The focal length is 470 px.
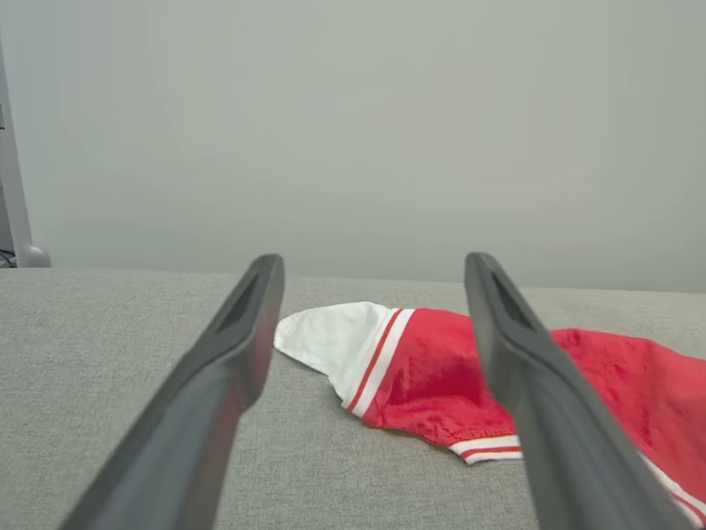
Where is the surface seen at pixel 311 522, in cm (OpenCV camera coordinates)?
(-2.2, 13.7, 25.2)

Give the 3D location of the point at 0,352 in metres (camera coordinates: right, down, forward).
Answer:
(-0.257, 0.064, 0.335)

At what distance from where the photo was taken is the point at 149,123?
0.623 metres

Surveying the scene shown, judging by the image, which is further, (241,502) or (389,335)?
(389,335)

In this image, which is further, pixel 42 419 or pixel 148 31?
pixel 148 31

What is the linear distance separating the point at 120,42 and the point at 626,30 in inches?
26.20

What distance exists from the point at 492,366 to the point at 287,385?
27.0 cm

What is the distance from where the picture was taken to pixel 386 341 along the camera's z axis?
1.032 feet

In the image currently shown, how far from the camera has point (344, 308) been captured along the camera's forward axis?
35.5cm

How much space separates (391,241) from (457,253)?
0.110m

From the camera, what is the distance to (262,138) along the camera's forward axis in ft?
2.102

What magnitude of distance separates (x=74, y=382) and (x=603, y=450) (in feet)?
1.120

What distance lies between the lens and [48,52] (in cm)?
57.1

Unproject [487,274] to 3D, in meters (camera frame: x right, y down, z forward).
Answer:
(0.028, 0.002, 0.098)

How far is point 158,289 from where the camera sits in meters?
0.438

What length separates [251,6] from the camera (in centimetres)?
55.8

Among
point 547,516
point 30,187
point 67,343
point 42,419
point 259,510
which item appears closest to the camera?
point 547,516

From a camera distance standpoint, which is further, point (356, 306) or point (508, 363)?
point (356, 306)

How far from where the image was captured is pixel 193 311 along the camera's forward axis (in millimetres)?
407

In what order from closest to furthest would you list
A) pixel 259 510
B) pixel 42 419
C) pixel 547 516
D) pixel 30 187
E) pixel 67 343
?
1. pixel 547 516
2. pixel 259 510
3. pixel 42 419
4. pixel 67 343
5. pixel 30 187

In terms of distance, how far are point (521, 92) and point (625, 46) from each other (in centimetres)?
15.0

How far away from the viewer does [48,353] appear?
13.35 inches

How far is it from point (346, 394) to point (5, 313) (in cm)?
29.3
